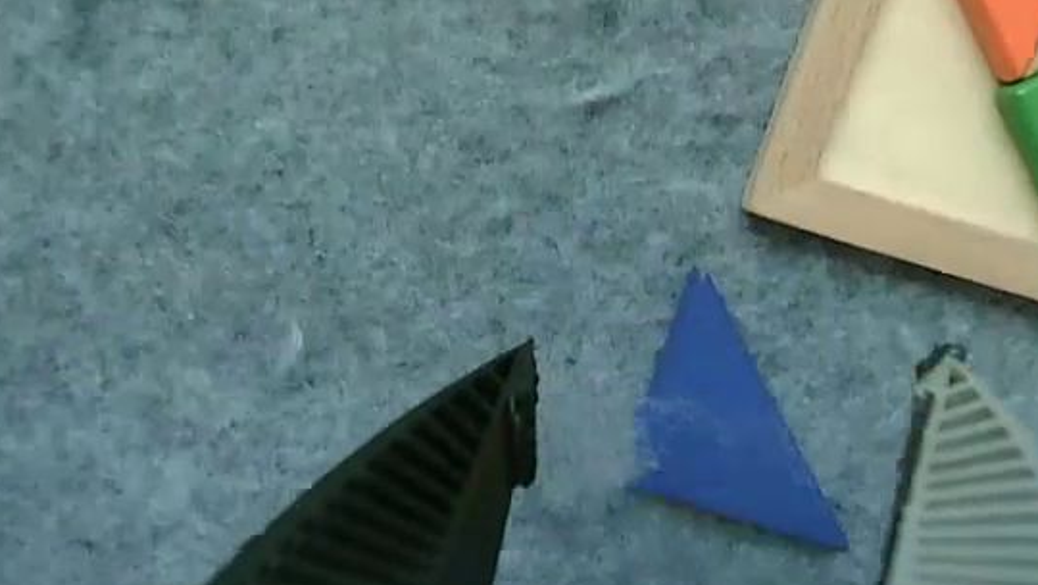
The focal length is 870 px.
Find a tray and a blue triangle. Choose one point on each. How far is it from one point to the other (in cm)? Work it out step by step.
Tray: pixel (817, 147), depth ≈ 15.9 cm
Blue triangle: pixel (729, 443), depth ≈ 16.9 cm
Difference across the image ≈ 5.8 cm
Depth difference = 16.9 - 15.9 = 1.0 cm
Total distance = sqrt(difference across the image^2 + depth difference^2) = sqrt(5.8^2 + 1.0^2) = 5.9 cm
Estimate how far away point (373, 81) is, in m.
0.169
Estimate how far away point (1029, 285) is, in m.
0.165
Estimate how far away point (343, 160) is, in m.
0.172
